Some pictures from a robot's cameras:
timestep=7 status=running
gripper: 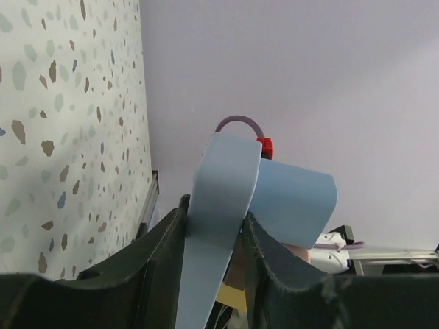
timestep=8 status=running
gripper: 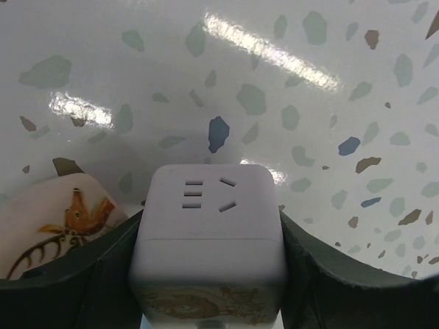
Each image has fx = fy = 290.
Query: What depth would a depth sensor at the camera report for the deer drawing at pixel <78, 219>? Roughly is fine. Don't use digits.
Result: Six inches
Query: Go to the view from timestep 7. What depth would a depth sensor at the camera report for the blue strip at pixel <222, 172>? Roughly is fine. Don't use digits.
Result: Five inches
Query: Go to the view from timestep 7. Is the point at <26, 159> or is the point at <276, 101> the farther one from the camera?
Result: The point at <276, 101>
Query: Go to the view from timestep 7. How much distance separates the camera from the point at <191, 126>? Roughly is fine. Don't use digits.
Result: Twenty-nine inches
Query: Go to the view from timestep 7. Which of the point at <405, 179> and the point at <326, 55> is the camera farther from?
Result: The point at <405, 179>
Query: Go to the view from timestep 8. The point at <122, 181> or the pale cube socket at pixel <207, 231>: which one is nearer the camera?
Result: The pale cube socket at pixel <207, 231>
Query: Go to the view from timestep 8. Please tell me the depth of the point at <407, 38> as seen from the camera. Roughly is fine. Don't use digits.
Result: Six inches
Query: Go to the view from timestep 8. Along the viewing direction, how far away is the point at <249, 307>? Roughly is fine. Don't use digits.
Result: Four inches
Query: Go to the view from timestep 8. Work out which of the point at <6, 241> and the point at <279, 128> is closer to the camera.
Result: The point at <6, 241>
